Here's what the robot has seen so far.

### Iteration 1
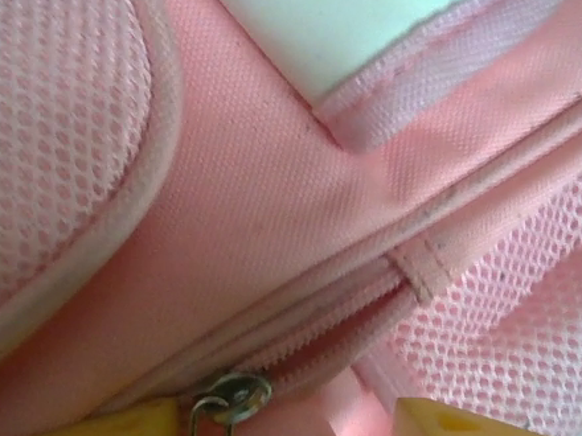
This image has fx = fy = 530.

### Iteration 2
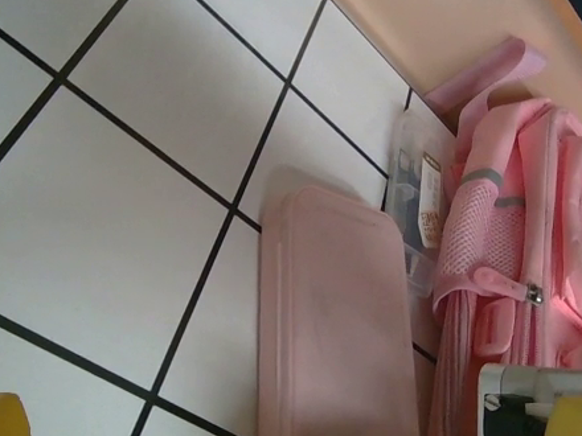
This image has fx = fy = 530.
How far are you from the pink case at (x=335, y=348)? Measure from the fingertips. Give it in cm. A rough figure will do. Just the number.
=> 16

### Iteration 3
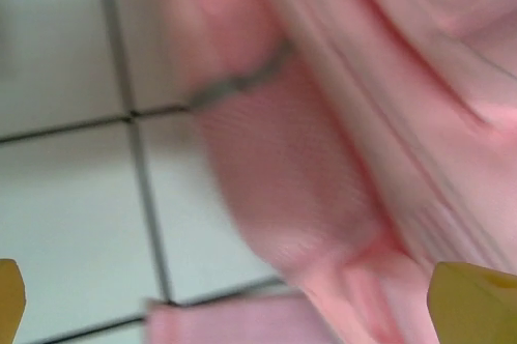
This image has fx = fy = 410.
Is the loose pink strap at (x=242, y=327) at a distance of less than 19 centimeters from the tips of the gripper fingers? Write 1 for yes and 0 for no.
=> 1

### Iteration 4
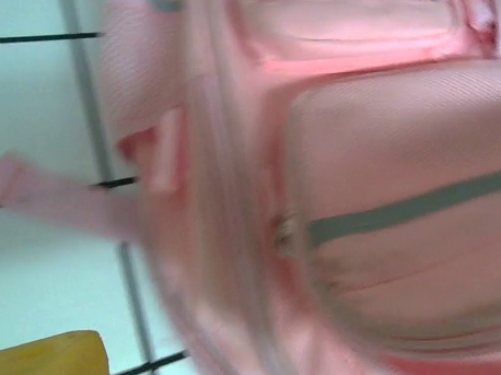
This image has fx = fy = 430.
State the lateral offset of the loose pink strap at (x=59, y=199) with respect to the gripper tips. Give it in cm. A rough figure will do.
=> 14 to the left
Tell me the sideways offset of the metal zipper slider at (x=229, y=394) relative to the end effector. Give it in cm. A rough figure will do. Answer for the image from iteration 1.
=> 1 to the left
